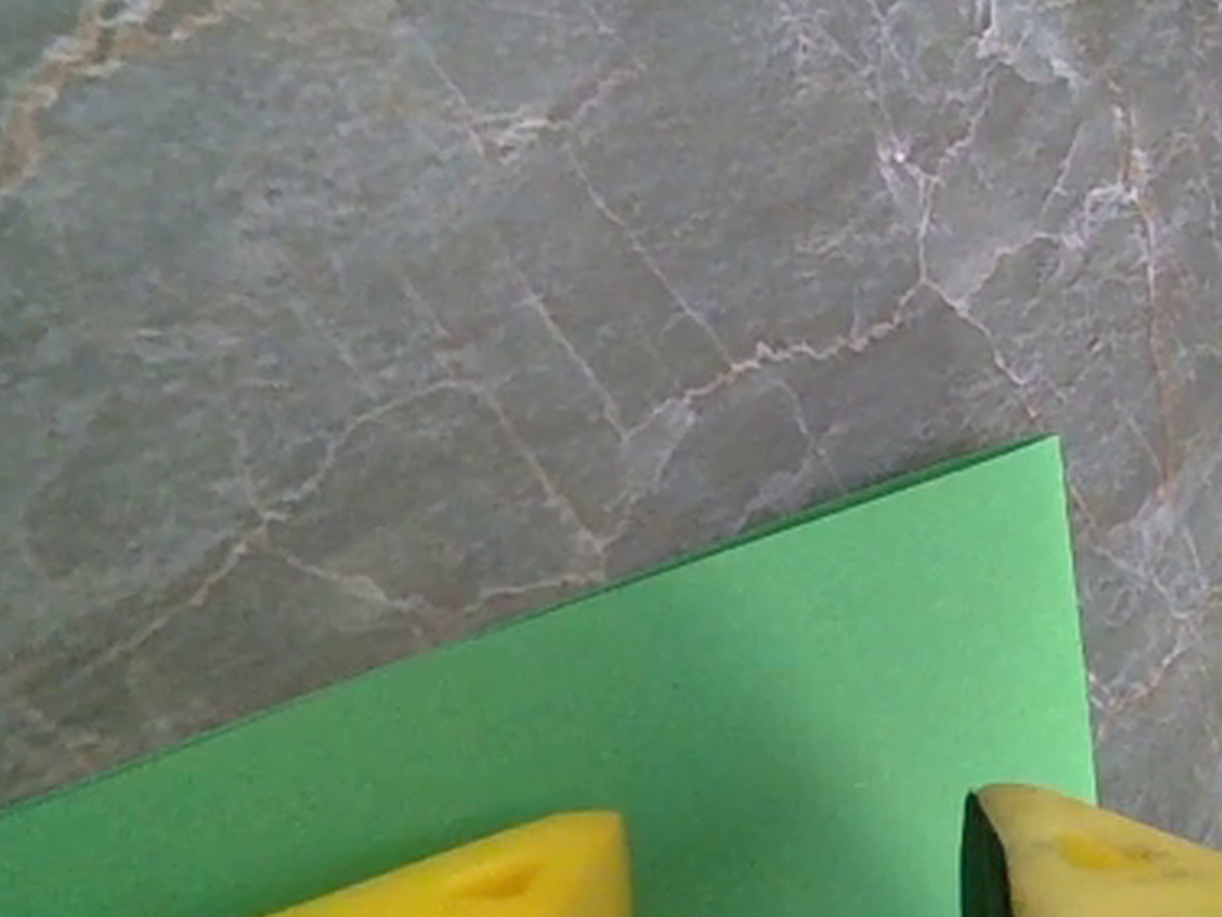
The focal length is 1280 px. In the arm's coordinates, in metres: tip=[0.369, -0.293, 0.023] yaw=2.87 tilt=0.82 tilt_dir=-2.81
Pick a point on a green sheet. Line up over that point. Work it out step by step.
Green sheet: at (791, 704)
Going straight down, the gripper lands at: (726, 822)
Gap right in the picture ≈ 0.006 m
Gap up in the picture ≈ 0.008 m
Picture right, in the arm's axes = (cos(yaw), sin(yaw)) = (cos(2.87), sin(2.87)) = (-0.963, 0.268)
Picture up, in the arm's axes = (-sin(yaw), cos(yaw)) = (-0.268, -0.963)
Move = gap right · picture right + gap up · picture up = 0.006 · (-0.963, 0.268) + 0.008 · (-0.268, -0.963) = (-0.008, -0.006) m
Goal = tip + move = (0.369, -0.293) + (-0.008, -0.006) = (0.361, -0.299) m
Length of the move = √((-0.008)² + (-0.006)²) = 0.010 m
Lined up to begin with (within 0.02 m)? 0.010 < 0.02, so yes
